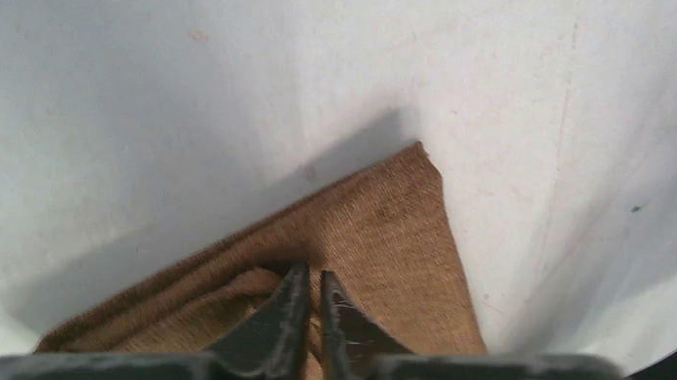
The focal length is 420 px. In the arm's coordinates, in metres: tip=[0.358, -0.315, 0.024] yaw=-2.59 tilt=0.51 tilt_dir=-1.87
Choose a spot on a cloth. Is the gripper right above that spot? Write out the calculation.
Cloth: pixel (367, 229)
Spot straight below the gripper: (300, 262)
Error right in the picture ≈ 0.023 m
Error up in the picture ≈ 0.013 m
Picture right, in the arm's axes = (cos(yaw), sin(yaw)) = (cos(-2.59), sin(-2.59)) = (-0.852, -0.524)
Picture up, in the arm's axes = (-sin(yaw), cos(yaw)) = (0.524, -0.852)
Move = error right × picture right + error up × picture up = 0.023 × (-0.852, -0.524) + 0.013 × (0.524, -0.852) = (-0.013, -0.023) m
Goal = tip + move = (0.358, -0.315) + (-0.013, -0.023) = (0.345, -0.338) m
Length of the move = √((-0.013)² + (-0.023)²) = 0.026 m
Lined up (within 0.02 m)? 0.026 ≥ 0.02, so no
